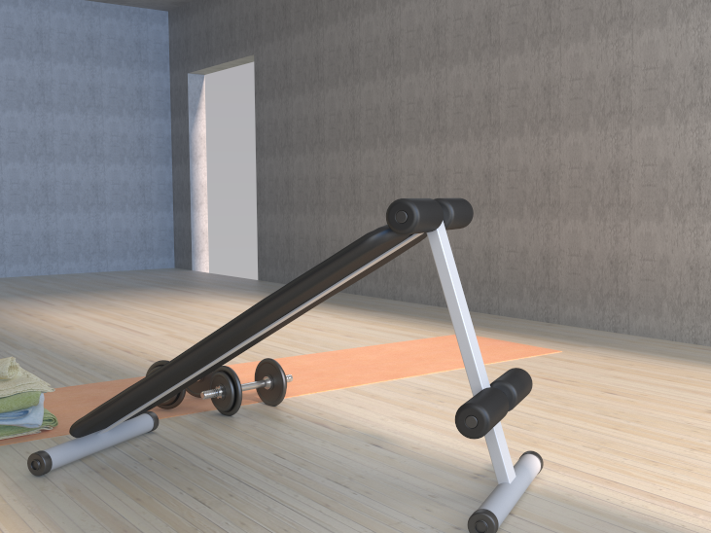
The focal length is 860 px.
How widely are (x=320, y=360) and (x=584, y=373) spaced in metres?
1.19

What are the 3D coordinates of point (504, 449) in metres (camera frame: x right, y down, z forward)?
(0.36, 0.45, 2.08)

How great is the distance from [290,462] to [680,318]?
2662 mm

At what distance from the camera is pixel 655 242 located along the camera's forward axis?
446cm

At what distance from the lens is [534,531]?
6.32ft

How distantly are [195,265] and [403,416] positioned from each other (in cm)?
654

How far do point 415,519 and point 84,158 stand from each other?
25.3 ft

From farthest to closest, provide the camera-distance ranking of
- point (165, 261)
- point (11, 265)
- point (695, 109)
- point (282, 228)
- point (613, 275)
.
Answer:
point (165, 261) > point (11, 265) > point (282, 228) > point (613, 275) > point (695, 109)

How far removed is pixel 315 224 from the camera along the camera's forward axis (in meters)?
7.17

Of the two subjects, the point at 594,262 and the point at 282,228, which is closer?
the point at 594,262

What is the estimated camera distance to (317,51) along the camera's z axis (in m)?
7.01

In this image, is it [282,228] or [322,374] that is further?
[282,228]

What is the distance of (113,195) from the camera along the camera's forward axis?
9.14 m

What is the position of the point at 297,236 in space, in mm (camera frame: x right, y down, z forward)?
(-497, -254, 7417)

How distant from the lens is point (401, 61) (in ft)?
20.1

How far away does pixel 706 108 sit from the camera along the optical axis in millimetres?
4175

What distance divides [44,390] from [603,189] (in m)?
3.14

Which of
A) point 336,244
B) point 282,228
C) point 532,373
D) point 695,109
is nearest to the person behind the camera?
point 532,373

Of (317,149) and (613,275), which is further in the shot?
(317,149)

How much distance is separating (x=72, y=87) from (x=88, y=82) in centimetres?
17

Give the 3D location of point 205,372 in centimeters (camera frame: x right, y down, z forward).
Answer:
(-43, 31, 252)

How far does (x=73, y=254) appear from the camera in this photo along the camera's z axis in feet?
29.3

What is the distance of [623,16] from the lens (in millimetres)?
4547
